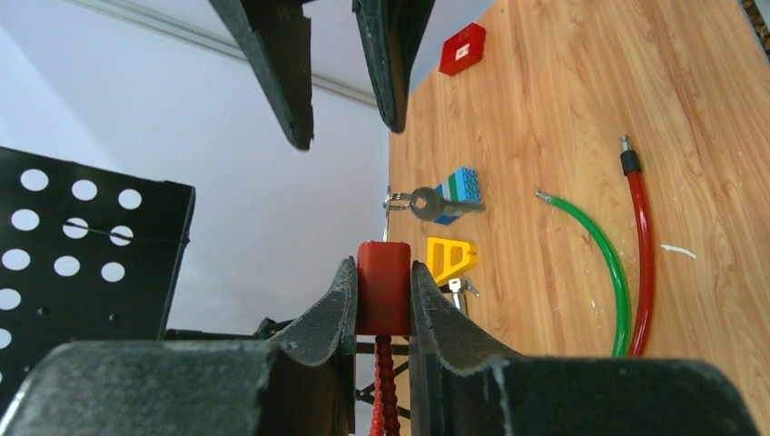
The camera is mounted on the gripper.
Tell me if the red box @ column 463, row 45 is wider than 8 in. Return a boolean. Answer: false
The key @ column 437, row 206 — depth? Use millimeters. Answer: 693 mm
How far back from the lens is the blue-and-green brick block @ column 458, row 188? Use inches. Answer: 26.4 in
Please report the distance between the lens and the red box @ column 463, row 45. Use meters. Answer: 0.758 m
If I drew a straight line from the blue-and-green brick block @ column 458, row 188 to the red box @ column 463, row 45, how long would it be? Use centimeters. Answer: 29.9 cm
